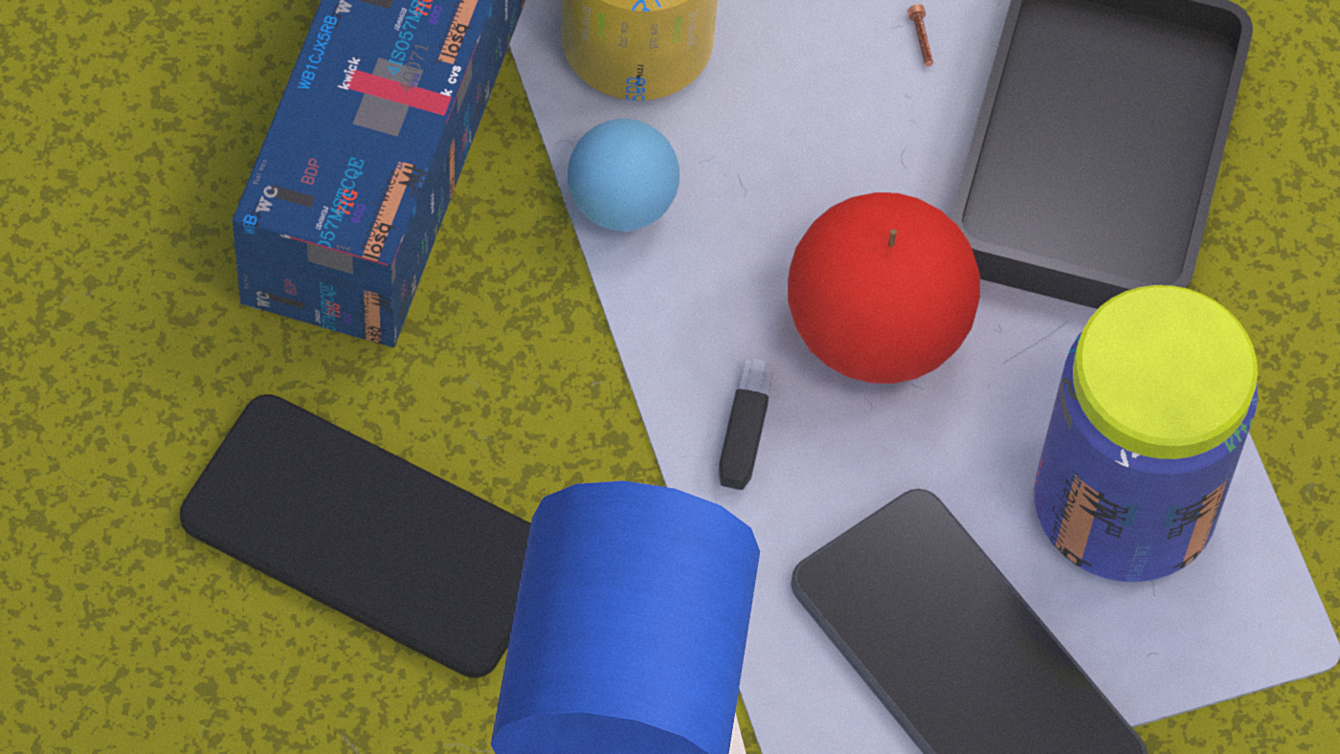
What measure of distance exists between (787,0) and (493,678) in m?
0.338

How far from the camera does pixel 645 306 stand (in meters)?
1.786

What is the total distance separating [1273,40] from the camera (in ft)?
6.105

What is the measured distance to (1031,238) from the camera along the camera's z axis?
1805 mm

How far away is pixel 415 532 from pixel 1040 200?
0.301 metres

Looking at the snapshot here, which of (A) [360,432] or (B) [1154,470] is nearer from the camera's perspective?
(B) [1154,470]

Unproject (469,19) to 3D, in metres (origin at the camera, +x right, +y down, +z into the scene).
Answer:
(-0.081, -0.145, 1.763)

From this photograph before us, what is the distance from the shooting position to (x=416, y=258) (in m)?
1.764

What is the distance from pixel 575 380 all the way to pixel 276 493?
132 millimetres

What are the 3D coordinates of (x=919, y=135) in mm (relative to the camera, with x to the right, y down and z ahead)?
(105, -101, 1829)

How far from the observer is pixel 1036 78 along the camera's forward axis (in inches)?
72.48

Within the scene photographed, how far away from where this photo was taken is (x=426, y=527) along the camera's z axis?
5.673ft

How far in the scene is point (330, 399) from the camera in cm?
176.3

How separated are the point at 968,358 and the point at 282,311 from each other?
28.0 centimetres

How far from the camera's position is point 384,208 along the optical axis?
172.1cm
